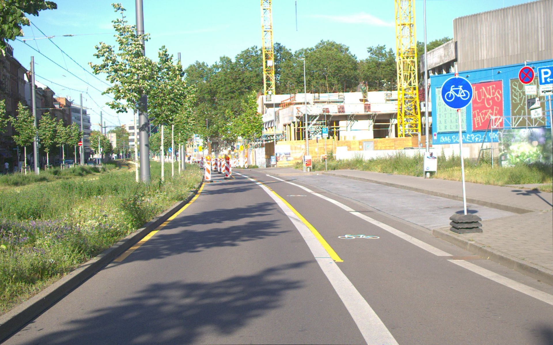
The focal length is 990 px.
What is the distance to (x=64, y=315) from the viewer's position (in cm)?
935

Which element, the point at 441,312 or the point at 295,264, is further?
the point at 295,264

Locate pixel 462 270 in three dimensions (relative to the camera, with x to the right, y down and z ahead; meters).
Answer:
(2.51, 1.34, 13.13)

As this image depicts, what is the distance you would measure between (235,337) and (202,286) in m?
3.09

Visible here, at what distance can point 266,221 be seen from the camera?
2227cm

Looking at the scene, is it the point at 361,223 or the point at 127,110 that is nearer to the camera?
the point at 361,223

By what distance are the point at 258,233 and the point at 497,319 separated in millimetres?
10228

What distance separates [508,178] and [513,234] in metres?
19.9

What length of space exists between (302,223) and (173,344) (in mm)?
13794

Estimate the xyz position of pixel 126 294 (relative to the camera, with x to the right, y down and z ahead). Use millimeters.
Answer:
(-1610, 1356, 10749)

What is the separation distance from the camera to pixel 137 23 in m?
31.5

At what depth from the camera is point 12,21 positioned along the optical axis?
44.1ft

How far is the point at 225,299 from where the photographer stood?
407 inches

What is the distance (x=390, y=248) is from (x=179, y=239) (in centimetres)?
389

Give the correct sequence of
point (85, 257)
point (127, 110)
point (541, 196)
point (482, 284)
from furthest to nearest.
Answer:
point (127, 110) → point (541, 196) → point (85, 257) → point (482, 284)

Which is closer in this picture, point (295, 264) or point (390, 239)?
point (295, 264)

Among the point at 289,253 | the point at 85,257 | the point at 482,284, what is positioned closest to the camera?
the point at 482,284

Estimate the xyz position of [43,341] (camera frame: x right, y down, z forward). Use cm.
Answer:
(-189, 141, 808)

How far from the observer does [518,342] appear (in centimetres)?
797

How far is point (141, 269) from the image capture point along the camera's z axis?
43.2ft

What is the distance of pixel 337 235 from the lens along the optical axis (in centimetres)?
1845

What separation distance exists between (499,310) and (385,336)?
1.85m

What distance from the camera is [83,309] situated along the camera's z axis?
381 inches
